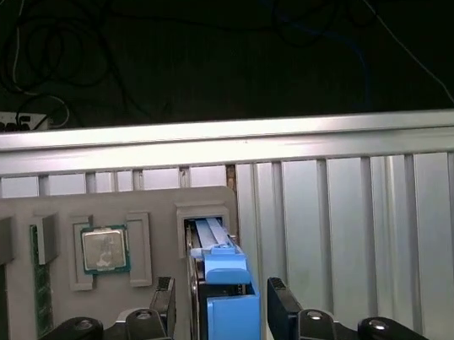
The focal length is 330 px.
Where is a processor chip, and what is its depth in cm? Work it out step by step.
Location: (105, 243)
Edges: (103, 227), (107, 272)
Size in the image = sqrt((107 - 103)^2 + (272 - 227)^2) = 45 px
Physical size: about 3.6 cm
Distance = focal length * physical size / size in the image = 330 * 3.6 / 45 = 26.4 cm
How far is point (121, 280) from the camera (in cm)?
27.6
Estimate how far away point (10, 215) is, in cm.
27.0
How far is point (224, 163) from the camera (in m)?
0.29
